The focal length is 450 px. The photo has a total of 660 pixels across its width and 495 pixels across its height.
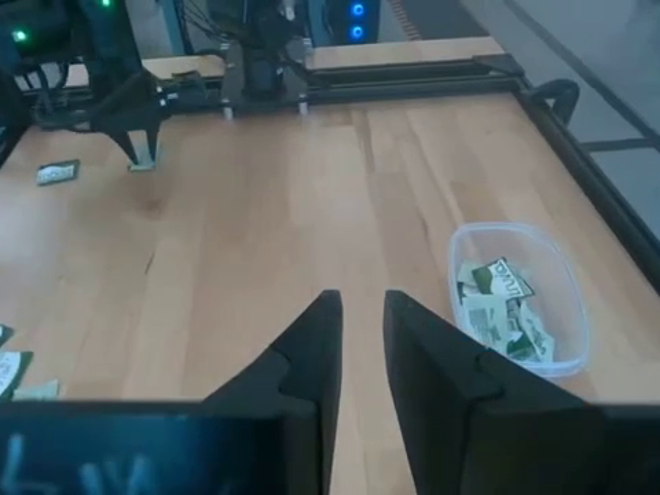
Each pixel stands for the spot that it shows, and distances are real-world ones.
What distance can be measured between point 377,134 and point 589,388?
37.7cm

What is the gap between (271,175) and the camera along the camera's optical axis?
1.752ft

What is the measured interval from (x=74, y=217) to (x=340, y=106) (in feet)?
1.227

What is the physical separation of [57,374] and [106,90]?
0.931ft

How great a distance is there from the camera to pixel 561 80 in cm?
60.1

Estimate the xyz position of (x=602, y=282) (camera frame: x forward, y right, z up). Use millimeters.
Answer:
(422, 255, -33)

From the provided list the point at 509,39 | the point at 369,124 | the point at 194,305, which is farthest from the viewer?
the point at 509,39

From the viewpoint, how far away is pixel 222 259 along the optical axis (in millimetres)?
447

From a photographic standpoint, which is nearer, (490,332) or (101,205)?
(490,332)

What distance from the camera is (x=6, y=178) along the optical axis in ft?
1.768

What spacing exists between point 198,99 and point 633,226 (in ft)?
1.808

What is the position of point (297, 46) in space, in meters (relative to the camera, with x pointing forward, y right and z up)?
(0.622, -0.046, 0.282)

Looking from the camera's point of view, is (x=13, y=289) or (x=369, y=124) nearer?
(x=13, y=289)

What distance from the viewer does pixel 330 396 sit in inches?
2.61

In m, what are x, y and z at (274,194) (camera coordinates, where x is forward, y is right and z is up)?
(0.511, -0.064, 0.061)

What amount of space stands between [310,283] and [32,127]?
0.490 m

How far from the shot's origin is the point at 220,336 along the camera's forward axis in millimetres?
387

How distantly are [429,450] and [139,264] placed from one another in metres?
0.423

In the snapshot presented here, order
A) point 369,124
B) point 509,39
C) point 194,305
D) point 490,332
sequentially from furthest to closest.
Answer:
point 509,39
point 369,124
point 194,305
point 490,332

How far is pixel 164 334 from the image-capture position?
38.8 cm

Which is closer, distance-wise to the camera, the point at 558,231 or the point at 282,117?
the point at 558,231

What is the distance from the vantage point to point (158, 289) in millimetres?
422

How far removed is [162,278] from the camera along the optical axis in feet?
1.416
